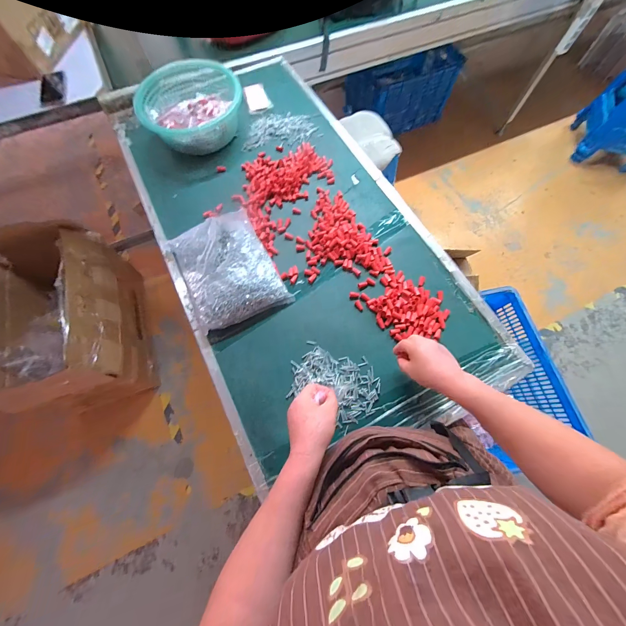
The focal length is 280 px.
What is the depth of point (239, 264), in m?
0.585
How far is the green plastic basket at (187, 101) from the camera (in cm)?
77.4
